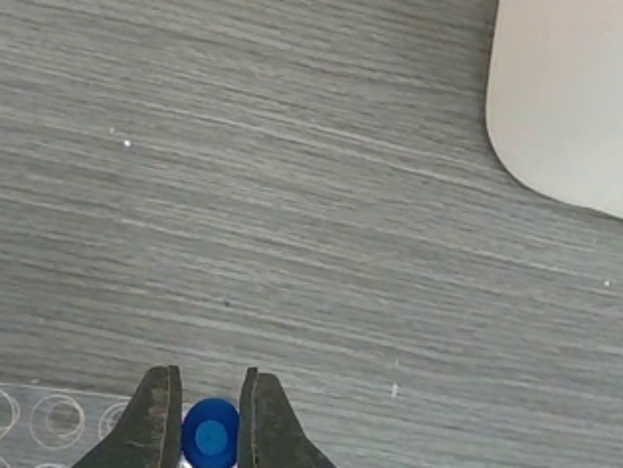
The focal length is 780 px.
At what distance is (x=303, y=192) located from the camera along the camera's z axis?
265mm

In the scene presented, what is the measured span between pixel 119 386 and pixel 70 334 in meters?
0.023

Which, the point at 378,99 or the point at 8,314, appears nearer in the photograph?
the point at 8,314

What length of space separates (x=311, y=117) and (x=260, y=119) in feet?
0.059

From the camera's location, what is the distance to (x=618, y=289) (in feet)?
0.941

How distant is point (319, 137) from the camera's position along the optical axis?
0.270 metres

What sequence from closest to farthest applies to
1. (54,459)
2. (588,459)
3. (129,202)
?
(54,459)
(129,202)
(588,459)

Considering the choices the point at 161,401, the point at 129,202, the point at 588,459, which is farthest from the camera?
the point at 588,459

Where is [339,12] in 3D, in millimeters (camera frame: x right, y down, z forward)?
(9, -77, 281)

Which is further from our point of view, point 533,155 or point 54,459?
point 533,155

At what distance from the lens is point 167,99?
10.22 inches

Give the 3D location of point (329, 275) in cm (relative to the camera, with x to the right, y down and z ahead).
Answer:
(0.5, 1.4, 26.2)

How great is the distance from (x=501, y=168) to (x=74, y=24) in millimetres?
155

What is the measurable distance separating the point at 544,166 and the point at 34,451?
0.188 meters

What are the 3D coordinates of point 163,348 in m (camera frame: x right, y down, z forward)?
(-0.048, 0.037, 0.243)

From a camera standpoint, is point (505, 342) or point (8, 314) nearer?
point (8, 314)

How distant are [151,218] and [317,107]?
0.227 ft

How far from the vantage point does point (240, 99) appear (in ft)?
0.873

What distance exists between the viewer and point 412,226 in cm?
27.2

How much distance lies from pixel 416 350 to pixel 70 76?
0.482 feet

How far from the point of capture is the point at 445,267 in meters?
0.272

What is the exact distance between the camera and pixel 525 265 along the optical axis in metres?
0.280

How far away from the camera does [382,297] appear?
265 millimetres
